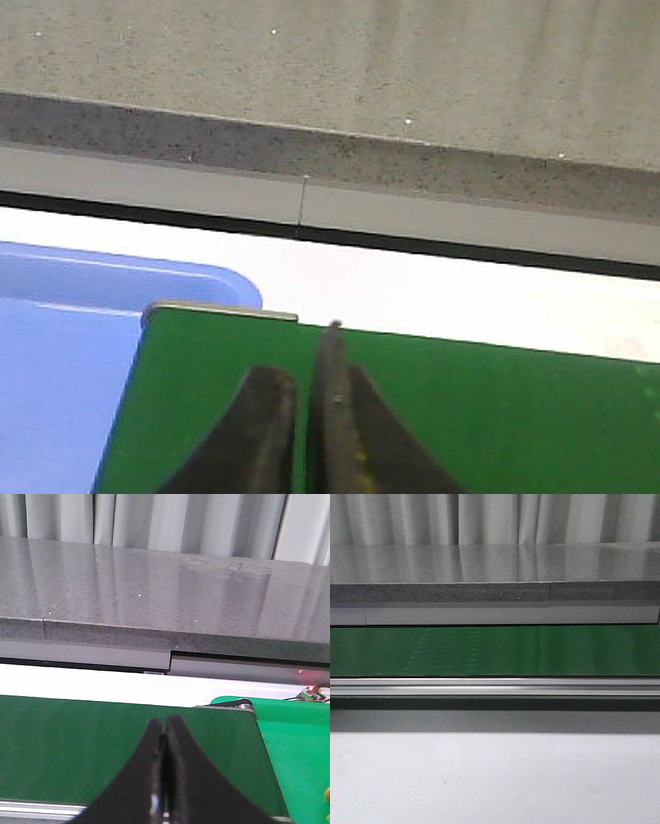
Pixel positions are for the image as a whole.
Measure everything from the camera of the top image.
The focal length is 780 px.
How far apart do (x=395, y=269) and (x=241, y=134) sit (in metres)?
0.150

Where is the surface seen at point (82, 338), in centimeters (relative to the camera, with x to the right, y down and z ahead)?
(-15.1, 5.6, 47.7)

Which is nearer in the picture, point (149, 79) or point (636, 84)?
point (149, 79)

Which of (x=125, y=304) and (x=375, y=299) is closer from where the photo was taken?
(x=125, y=304)

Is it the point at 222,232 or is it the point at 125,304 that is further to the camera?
the point at 222,232

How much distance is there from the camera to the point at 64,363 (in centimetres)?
45.8

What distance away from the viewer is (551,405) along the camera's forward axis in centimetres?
38.4

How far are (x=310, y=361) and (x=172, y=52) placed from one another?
0.340m

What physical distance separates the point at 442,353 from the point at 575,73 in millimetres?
399

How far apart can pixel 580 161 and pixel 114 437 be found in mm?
375

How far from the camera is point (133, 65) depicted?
1.943 ft

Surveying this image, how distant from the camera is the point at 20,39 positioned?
61.0cm

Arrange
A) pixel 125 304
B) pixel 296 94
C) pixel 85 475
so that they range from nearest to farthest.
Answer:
pixel 85 475
pixel 125 304
pixel 296 94

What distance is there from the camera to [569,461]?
35.6cm

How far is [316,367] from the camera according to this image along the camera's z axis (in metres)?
0.125

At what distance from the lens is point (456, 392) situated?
385mm

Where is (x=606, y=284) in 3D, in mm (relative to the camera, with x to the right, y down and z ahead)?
(208, 29, 601)

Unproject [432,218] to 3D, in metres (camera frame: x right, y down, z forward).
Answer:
(0.076, -0.022, 0.587)

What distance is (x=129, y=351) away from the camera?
1.551ft

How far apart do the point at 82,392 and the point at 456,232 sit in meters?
0.294

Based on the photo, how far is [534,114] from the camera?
0.619m

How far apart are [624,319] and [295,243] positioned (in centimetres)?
24.3

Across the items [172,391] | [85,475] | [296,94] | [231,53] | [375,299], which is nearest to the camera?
[172,391]
